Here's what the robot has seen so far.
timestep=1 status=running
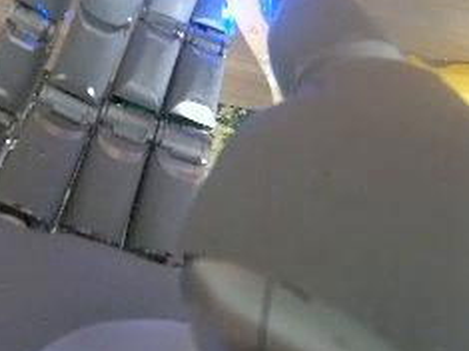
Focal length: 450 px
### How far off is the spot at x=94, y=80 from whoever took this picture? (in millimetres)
112 mm

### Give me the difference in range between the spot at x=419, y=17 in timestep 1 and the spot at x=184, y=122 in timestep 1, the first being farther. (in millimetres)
212 mm

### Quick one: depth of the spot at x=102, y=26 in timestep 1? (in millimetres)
114 mm

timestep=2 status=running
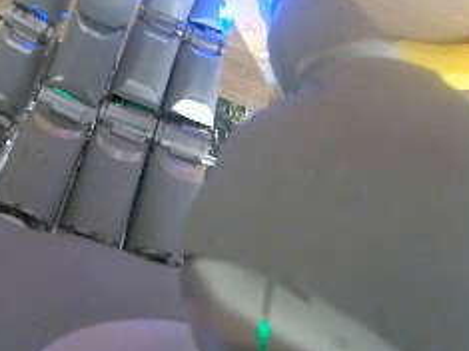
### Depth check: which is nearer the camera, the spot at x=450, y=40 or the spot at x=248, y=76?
The spot at x=450, y=40

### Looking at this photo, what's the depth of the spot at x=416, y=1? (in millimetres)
370 mm

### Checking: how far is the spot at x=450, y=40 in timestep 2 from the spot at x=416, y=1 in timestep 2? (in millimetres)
62 mm

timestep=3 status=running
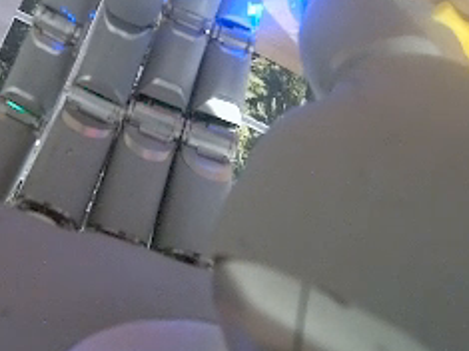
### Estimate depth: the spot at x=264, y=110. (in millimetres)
660 mm

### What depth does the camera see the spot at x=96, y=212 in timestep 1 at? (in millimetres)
106 mm

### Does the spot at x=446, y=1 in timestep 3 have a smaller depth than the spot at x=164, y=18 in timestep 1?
No

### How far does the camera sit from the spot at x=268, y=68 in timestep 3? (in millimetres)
664 mm

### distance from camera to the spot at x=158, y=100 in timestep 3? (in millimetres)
117 mm

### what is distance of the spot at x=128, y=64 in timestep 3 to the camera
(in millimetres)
115 mm

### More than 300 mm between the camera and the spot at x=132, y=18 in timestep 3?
No

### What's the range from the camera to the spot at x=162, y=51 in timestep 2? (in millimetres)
121 mm

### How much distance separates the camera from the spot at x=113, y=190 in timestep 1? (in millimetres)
109 mm

